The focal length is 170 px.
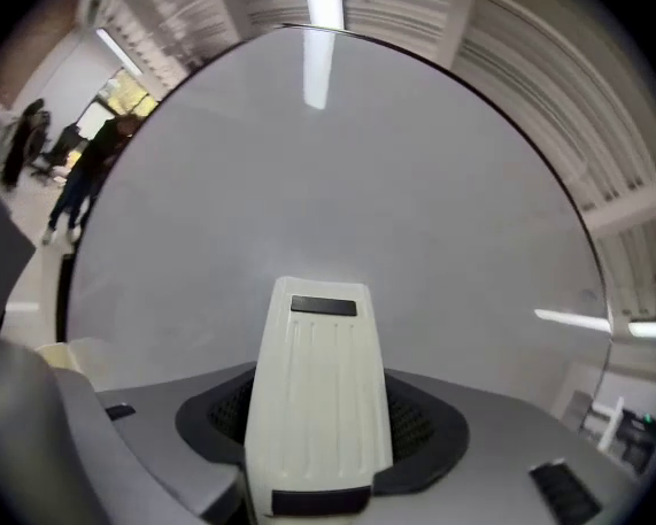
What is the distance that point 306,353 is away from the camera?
0.252ft

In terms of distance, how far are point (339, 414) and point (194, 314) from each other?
0.341 ft

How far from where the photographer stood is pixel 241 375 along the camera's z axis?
0.07 meters

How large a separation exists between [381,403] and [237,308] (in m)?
0.09

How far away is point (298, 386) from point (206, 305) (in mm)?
76

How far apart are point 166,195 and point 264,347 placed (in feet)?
0.46

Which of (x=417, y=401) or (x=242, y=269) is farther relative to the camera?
(x=242, y=269)

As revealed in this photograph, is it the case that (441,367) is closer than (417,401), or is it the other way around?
(417,401)

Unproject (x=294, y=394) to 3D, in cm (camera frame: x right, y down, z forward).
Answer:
(-1.4, 5.8, 6.3)

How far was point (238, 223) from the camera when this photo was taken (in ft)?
0.33

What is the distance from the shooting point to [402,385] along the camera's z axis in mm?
70

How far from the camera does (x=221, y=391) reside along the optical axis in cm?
5.6

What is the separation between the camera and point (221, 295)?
0.10 m

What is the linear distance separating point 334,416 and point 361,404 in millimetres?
13

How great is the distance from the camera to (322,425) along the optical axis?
56mm

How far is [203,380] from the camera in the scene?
6.0cm

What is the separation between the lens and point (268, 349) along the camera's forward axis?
0.08 meters

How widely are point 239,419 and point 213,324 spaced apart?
5.8cm

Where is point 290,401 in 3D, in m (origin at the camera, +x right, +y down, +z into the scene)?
(-0.016, 0.060, 0.061)

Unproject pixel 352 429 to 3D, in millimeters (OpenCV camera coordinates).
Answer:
(11, 72, 56)
